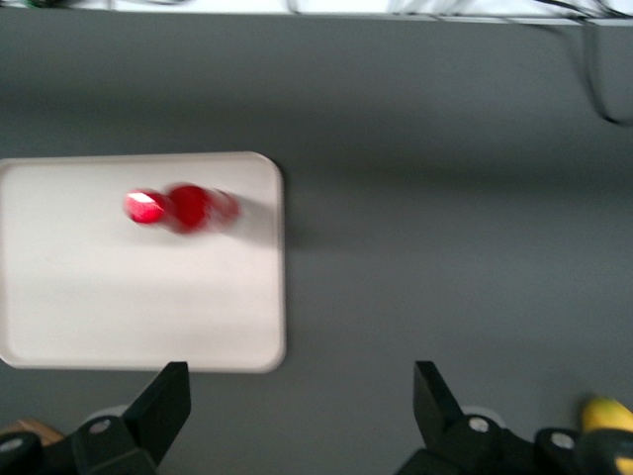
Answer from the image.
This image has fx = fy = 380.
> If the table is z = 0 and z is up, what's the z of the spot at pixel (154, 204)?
0.166 m.
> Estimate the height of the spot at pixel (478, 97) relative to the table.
0.000 m.
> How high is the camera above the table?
0.467 m.
